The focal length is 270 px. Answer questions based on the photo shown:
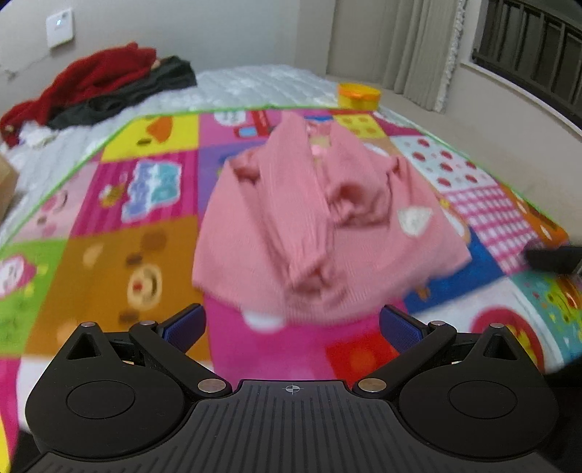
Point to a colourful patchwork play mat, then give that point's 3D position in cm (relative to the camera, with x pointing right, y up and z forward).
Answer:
[138,189], at (-24.9, 7.8, 40.0)

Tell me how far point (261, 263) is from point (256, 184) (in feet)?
0.392

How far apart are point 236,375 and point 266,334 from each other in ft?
0.163

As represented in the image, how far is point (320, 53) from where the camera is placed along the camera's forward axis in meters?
1.406

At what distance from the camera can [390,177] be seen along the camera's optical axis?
41.0cm

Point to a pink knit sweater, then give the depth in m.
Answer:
(309, 219), 0.295 m

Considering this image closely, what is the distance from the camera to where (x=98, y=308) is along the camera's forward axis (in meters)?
0.244

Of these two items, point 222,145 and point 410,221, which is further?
point 222,145

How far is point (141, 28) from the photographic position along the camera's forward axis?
877 mm

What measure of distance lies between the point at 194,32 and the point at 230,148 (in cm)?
105.2

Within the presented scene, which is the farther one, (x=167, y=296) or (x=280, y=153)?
(x=280, y=153)

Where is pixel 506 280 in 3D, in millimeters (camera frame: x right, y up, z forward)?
(319, -63, 312)

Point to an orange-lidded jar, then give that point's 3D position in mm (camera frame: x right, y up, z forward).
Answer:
[358, 95], at (196, 408, 711)

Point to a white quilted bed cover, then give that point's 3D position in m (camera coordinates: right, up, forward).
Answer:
(254, 84), at (-0.134, 0.569, 0.916)

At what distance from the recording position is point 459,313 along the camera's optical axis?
10.74 inches

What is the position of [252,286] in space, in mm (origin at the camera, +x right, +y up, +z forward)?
(-40, -51, 280)

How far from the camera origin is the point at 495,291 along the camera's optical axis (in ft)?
0.977

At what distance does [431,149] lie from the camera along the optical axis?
1.962 feet

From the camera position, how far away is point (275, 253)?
0.289 meters

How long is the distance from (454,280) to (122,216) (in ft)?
1.541

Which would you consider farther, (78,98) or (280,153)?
(78,98)
